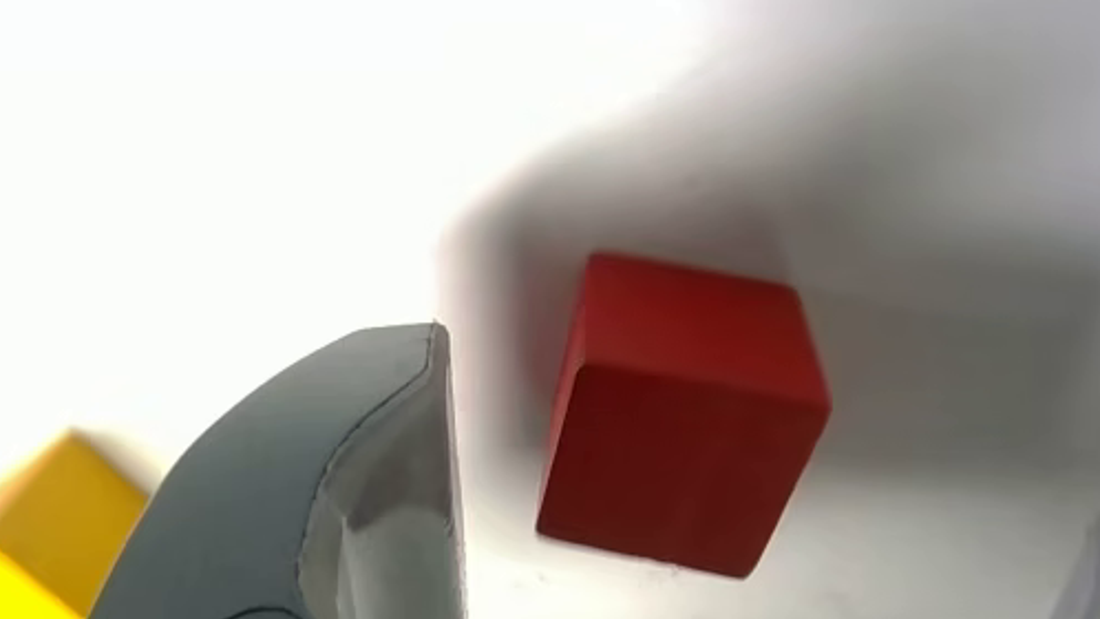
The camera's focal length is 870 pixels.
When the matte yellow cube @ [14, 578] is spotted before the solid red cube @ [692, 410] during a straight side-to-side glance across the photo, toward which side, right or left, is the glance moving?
right
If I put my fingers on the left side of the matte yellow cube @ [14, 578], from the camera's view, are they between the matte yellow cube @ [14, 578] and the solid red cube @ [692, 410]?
no
